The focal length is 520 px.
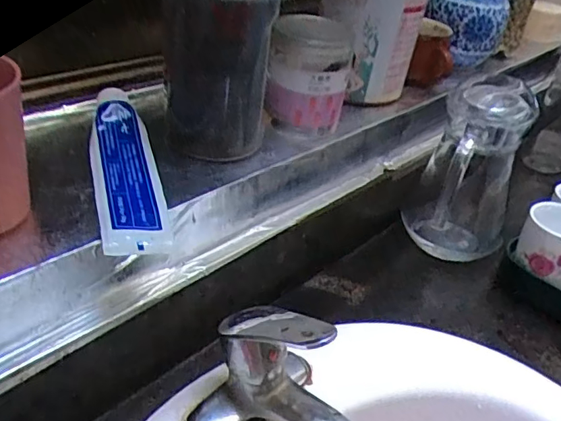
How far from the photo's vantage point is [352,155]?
596mm

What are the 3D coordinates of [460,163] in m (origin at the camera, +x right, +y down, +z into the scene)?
(0.199, -0.052, 0.575)

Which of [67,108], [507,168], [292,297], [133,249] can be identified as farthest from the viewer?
[507,168]

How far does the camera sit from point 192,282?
453 mm

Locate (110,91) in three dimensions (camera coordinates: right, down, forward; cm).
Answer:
(-16.7, -11.7, 51.1)

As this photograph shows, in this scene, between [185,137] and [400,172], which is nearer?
[185,137]

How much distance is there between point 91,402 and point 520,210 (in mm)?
774

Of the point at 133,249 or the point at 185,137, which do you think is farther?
the point at 185,137

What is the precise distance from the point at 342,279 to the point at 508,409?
216 millimetres

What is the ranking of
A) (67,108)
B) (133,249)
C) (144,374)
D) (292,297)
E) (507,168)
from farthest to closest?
(507,168) > (292,297) > (67,108) > (144,374) > (133,249)

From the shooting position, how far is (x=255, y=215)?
51.3cm

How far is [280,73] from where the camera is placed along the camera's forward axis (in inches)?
19.64

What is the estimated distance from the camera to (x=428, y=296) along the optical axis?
0.60 metres

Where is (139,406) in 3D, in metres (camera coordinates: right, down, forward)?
(-0.123, 0.171, 0.452)

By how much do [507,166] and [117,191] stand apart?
1.479 feet

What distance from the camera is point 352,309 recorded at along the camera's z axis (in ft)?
1.89

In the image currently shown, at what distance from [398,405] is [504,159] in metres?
0.31

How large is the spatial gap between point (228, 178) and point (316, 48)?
0.15 m

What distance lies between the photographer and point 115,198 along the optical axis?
0.41m

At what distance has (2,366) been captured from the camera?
14.07 inches

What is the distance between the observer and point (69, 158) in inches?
17.93

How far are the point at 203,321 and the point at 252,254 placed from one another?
0.08m
